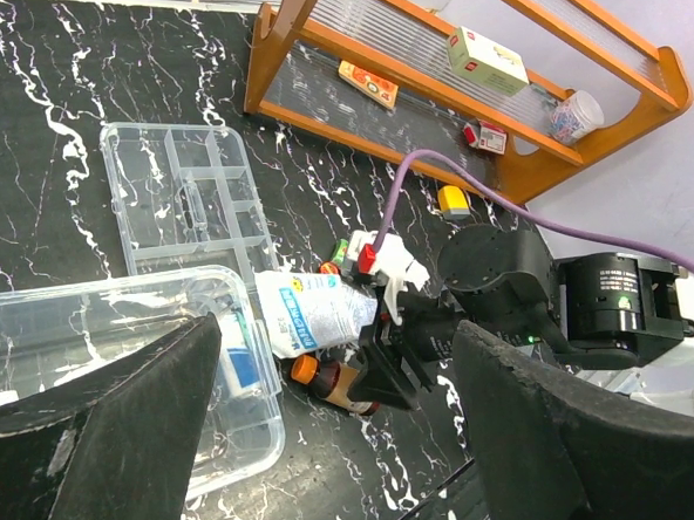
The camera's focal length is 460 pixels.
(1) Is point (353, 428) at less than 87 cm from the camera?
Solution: yep
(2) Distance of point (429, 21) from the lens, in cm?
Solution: 62.2 cm, roughly.
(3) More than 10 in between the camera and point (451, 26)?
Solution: yep
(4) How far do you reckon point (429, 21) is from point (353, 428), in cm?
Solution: Looks like 53.2 cm.
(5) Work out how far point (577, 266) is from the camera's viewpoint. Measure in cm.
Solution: Close to 35.2 cm.
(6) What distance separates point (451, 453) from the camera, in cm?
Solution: Around 57.4 cm.
